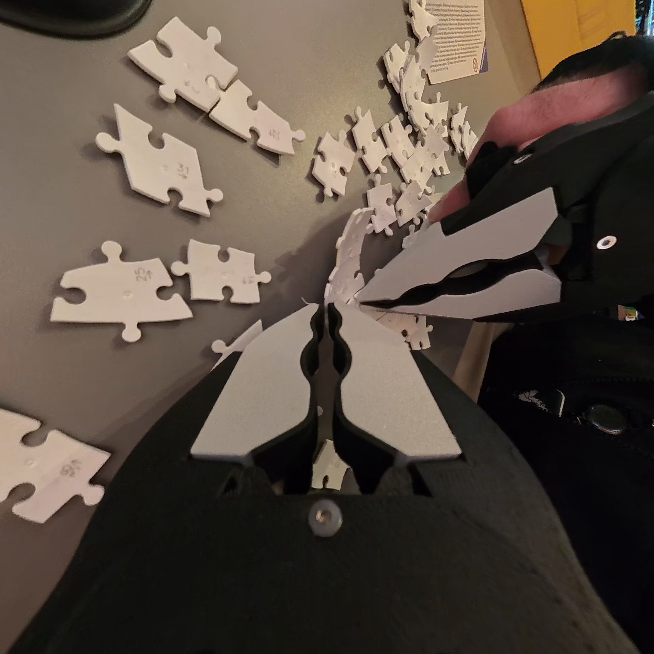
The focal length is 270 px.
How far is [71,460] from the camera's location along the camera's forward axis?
0.091 m

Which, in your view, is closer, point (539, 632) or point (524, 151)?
point (539, 632)

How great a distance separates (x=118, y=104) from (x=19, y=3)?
0.027m

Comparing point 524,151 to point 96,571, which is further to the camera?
point 524,151

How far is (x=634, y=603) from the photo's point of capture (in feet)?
0.634

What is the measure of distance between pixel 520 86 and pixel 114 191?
0.529m

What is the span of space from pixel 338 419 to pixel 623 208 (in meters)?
0.133

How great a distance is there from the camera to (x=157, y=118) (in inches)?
4.18

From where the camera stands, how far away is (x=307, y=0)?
0.149 m

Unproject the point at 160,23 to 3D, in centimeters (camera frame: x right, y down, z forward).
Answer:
(-6.4, -11.7, 10.6)

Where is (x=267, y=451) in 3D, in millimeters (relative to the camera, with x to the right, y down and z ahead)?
(-14, 29, 64)

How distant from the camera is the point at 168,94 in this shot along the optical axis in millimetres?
105

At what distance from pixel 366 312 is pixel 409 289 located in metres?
0.042

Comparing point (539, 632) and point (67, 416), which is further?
point (67, 416)

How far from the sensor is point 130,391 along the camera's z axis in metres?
0.103

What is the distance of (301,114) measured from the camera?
0.149 m

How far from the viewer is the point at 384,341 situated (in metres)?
0.099
